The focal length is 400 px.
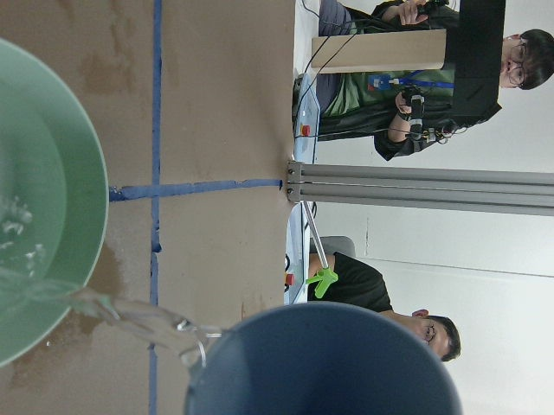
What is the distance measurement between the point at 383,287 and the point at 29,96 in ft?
5.343

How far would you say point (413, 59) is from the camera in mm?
1207

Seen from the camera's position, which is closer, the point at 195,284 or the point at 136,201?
the point at 136,201

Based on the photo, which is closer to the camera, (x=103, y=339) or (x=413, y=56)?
(x=103, y=339)

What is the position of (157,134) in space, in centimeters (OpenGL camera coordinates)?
(-9.4, 5.6, -31.3)

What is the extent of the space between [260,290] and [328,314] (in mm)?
409

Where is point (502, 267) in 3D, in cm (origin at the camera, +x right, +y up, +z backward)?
(134.6, -36.9, -239.8)

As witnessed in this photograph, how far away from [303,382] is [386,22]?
1511mm

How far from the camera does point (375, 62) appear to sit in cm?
123.8

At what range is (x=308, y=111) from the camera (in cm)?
113.5

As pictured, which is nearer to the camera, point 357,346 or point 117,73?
point 357,346

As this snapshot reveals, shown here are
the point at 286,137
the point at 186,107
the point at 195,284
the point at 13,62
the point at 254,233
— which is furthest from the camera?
the point at 286,137

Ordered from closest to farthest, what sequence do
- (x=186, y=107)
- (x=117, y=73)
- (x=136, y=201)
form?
(x=117, y=73)
(x=136, y=201)
(x=186, y=107)

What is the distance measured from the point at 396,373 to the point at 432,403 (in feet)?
0.060

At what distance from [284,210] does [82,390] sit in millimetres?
462

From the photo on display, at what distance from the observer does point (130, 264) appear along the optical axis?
29.0cm

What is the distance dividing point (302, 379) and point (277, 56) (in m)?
0.510

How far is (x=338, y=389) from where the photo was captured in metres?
0.185

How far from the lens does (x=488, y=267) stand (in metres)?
2.419

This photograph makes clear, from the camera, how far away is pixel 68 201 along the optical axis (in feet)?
0.640

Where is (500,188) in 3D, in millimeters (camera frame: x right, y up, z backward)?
(324, 25, -582)

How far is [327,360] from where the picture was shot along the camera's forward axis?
0.186 metres

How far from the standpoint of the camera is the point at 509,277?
2394 mm
